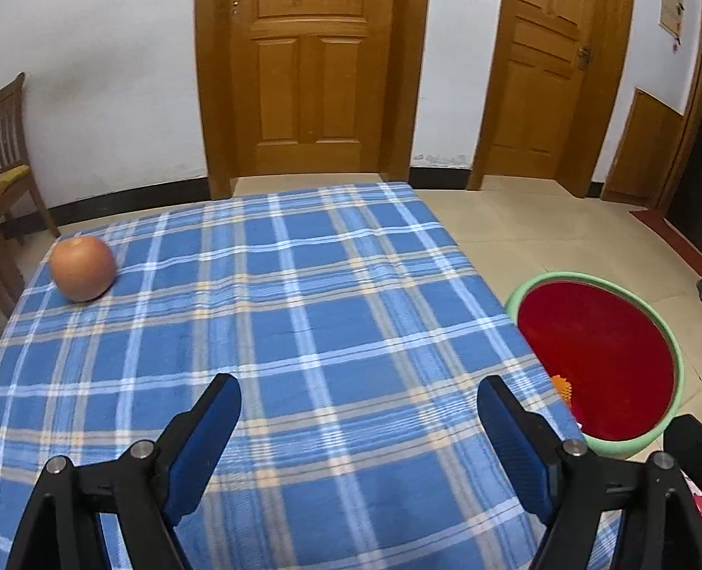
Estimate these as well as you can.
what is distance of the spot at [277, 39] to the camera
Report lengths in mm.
around 1292 mm
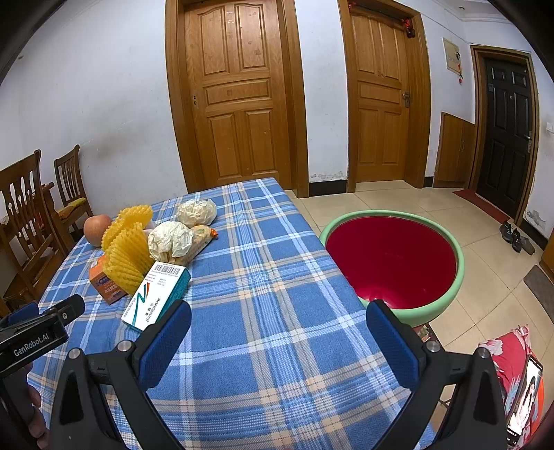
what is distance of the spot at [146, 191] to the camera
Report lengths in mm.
around 1498 mm
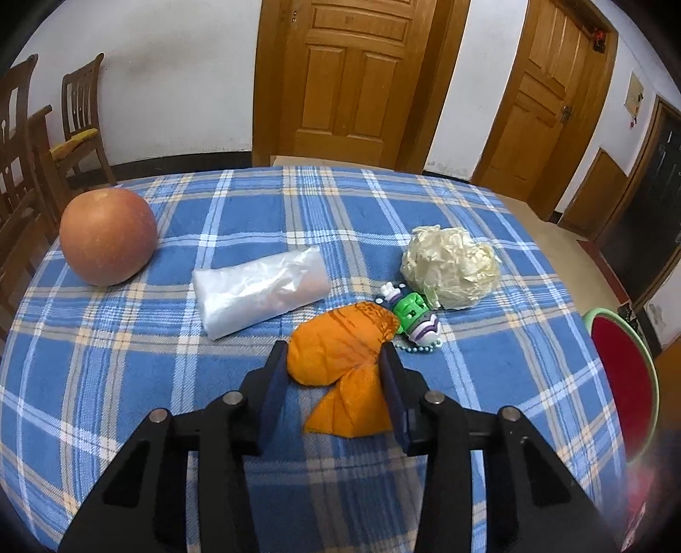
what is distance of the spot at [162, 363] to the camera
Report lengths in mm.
around 113 mm
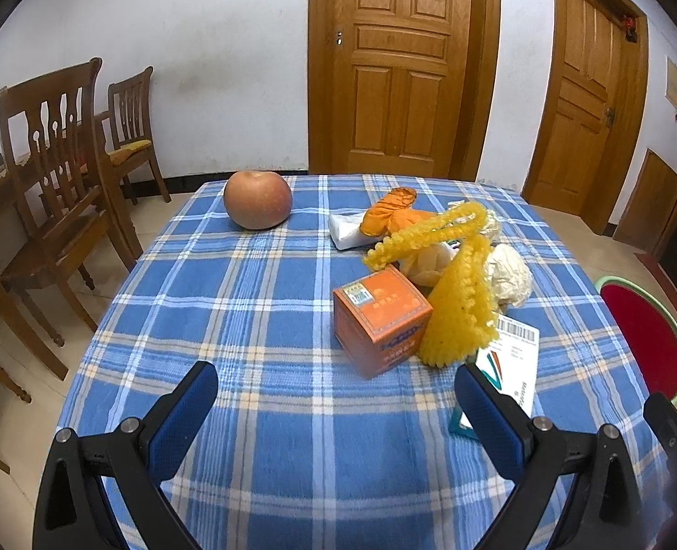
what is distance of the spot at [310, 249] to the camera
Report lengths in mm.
around 282 mm
